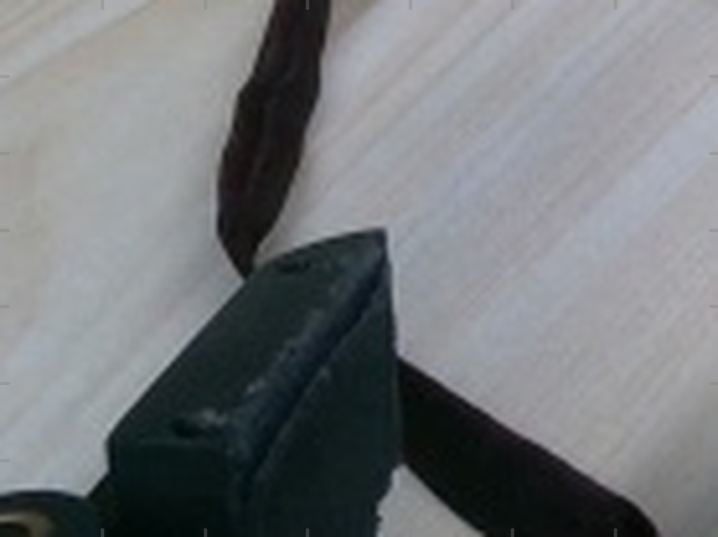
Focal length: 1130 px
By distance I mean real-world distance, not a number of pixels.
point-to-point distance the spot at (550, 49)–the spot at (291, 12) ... 1.5 inches
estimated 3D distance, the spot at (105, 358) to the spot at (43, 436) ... 0.5 inches
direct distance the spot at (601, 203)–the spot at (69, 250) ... 2.9 inches
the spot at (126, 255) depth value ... 6.5 inches
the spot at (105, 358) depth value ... 6.3 inches
